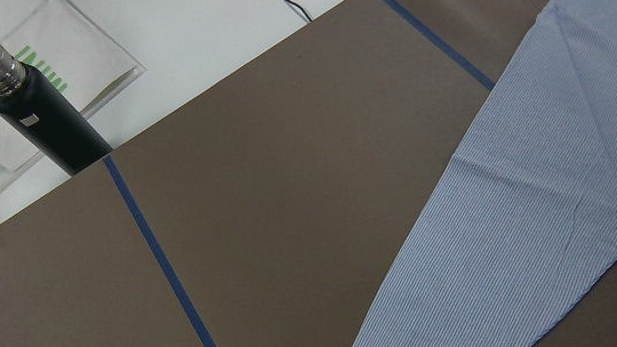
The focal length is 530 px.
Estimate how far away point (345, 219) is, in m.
0.554
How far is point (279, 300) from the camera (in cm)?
53.2
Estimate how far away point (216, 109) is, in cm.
65.0
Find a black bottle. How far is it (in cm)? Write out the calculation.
Position in the image: (22, 94)
Edges: (15, 128), (55, 88)
Span in the image = √((55 - 15)² + (128 - 88)²) = 57 px
Physical span ≈ 6.8 cm
Distance from the camera = focal length · physical span / span in the image = 530 · 6.8 / 57 = 63.2 cm
